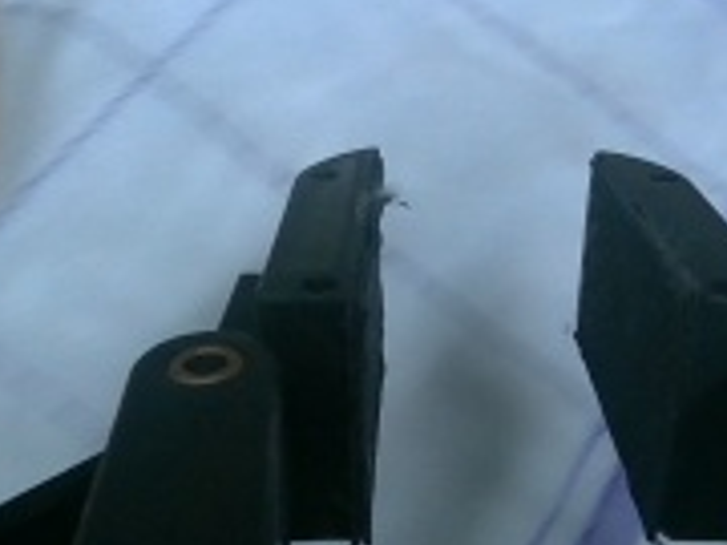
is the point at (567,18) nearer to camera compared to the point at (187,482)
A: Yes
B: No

B

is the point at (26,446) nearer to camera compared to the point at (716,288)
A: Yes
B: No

B

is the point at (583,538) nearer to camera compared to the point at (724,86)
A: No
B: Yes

B

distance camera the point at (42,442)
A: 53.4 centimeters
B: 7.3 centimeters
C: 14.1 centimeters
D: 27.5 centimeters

C

